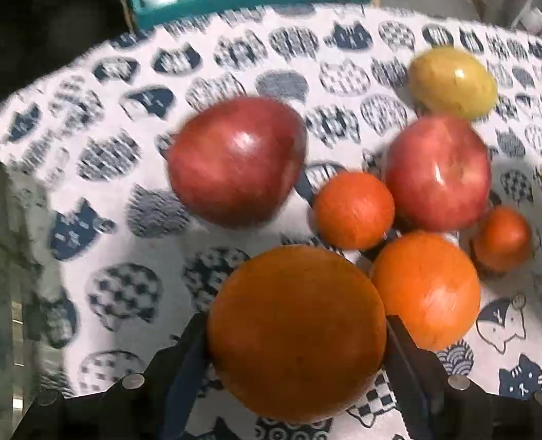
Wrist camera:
How much distance separates the camera from the point at <137, 67>, in m?
0.21 m, roughly.
How much distance separates the camera from the point at <115, 128>, in m?
0.19 m, roughly.
How much distance separates the camera from the point at <83, 172>, in m?
0.17 m, roughly.
How much distance separates the camera from the point at <194, 154>, in m?
0.13 m, roughly.
How much distance separates the camera from the point at <482, 128>, in m?
0.23 m, roughly.
How much distance separates the camera from the point at <160, 290>, in m?
0.15 m, roughly.
Depth to the point at <91, 238>, please. (Unit: m)
0.16 m or so.
